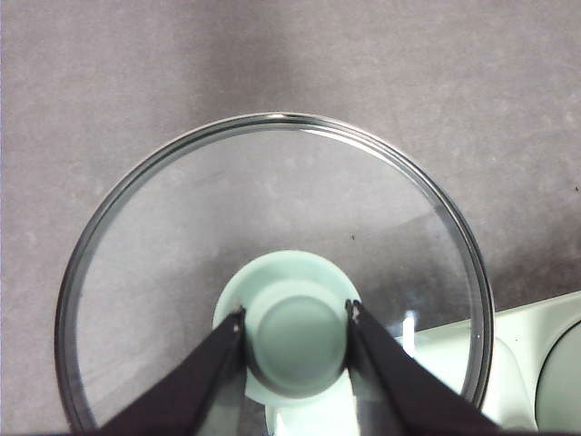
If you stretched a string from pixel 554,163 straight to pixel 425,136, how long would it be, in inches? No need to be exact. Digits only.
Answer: 5
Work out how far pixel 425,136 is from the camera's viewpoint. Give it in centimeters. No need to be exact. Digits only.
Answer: 39
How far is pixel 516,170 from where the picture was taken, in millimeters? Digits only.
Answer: 394
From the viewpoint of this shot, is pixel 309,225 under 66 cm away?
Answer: yes
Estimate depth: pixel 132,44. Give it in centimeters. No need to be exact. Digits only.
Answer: 38
